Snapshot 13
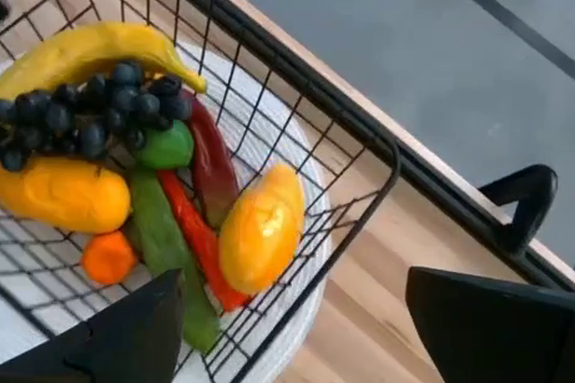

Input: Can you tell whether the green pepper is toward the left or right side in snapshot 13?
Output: left
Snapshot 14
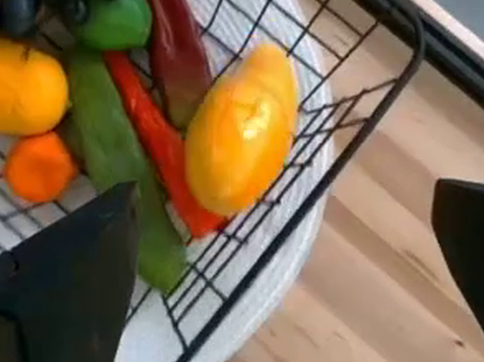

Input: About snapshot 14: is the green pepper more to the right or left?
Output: left
